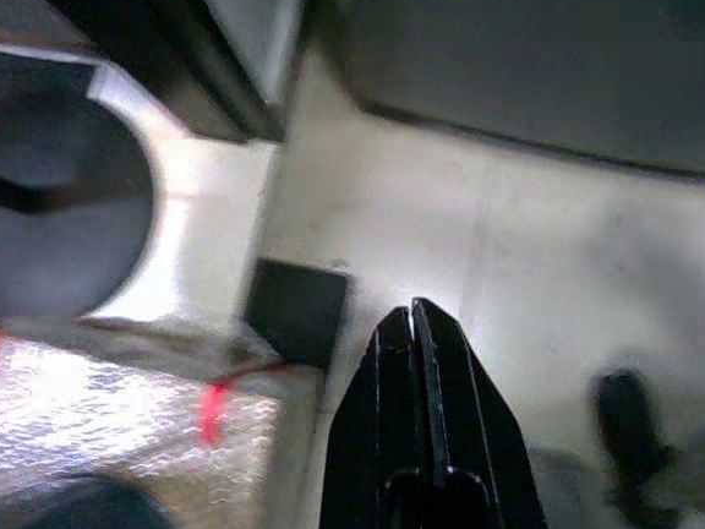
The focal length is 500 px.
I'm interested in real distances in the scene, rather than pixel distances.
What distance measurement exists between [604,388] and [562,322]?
0.310 feet

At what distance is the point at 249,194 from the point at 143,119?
179 mm

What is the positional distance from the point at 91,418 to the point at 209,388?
0.313 feet

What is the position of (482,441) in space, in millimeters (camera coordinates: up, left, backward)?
(-25, -19, -72)

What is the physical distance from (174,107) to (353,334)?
0.366 meters

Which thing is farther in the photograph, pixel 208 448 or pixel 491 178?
pixel 491 178

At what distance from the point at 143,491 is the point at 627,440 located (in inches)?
21.58

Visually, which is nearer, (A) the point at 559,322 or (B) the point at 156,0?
(B) the point at 156,0

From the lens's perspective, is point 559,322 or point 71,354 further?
point 559,322

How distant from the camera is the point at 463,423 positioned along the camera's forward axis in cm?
7.4

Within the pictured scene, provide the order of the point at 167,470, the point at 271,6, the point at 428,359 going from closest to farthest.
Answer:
1. the point at 428,359
2. the point at 167,470
3. the point at 271,6

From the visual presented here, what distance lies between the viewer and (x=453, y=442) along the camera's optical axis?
71mm

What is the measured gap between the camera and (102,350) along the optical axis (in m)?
0.408

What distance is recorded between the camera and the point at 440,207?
0.692 m

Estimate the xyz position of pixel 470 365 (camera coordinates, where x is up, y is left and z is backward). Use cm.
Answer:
(-1.7, -2.0, -8.3)

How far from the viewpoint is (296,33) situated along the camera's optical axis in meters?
0.663

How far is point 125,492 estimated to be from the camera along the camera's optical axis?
360 mm

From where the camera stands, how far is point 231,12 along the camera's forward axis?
0.470 metres

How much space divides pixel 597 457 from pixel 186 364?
0.510m

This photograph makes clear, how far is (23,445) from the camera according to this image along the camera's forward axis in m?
0.378

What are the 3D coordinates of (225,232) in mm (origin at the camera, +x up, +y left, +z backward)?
(41, 159, -623)

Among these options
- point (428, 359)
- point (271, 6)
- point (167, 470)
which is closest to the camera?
point (428, 359)

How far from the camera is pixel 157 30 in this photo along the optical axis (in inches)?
16.30
